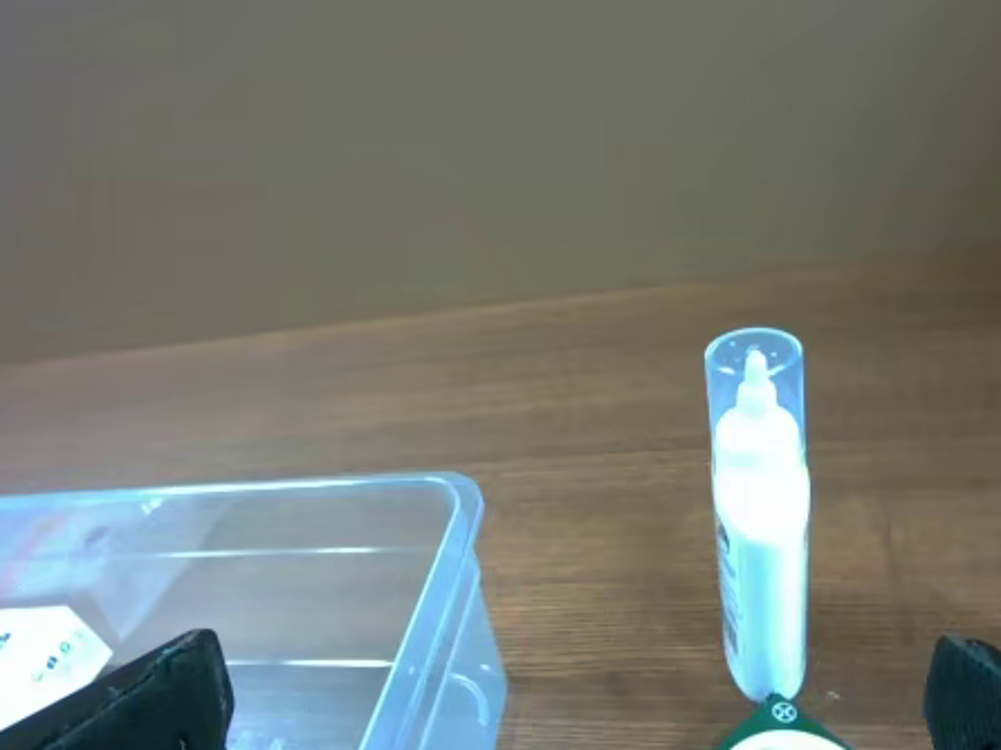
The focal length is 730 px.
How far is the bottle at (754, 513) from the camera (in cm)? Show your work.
True span ≈ 2.8 cm
Endpoints: (717, 516), (809, 511)
Span in the image = sqrt((809 - 717)^2 + (516 - 511)^2) = 92 px
Depth = focal length * true span / span in the image = 730 * 2.8 / 92 = 22.2 cm
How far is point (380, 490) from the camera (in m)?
0.267
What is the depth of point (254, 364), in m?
0.612
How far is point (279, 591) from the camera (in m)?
0.313
